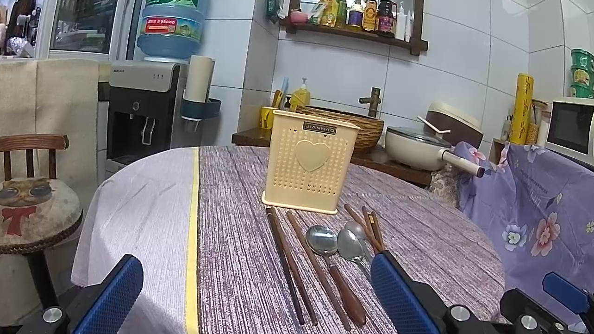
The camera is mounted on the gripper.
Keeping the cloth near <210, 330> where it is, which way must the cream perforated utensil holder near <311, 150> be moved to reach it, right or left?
left
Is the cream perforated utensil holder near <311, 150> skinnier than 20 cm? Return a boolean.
true
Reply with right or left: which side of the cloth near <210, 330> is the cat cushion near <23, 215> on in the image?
left
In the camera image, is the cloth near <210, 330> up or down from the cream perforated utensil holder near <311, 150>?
down
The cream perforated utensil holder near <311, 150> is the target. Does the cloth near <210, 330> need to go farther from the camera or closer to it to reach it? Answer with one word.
farther
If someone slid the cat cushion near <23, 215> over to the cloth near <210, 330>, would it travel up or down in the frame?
down
